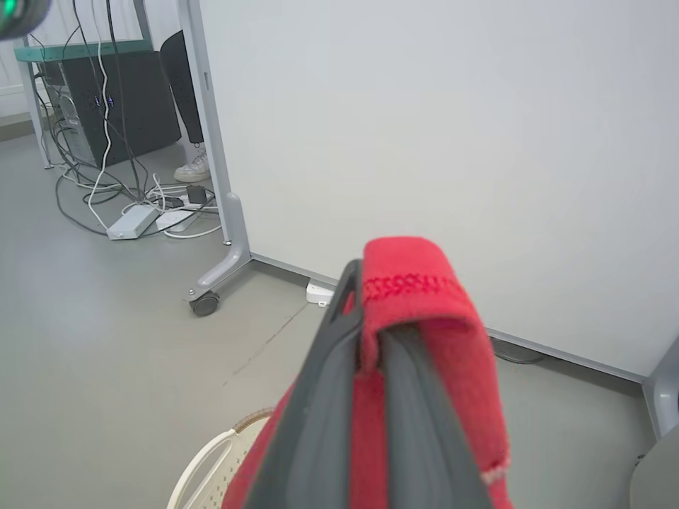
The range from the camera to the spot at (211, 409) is 65.0cm.
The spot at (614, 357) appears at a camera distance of 58.6cm.
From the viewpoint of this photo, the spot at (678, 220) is 43.6cm away.
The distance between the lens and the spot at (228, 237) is 105.8cm.
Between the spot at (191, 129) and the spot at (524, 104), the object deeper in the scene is the spot at (191, 129).
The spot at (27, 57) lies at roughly 136.1cm from the camera.
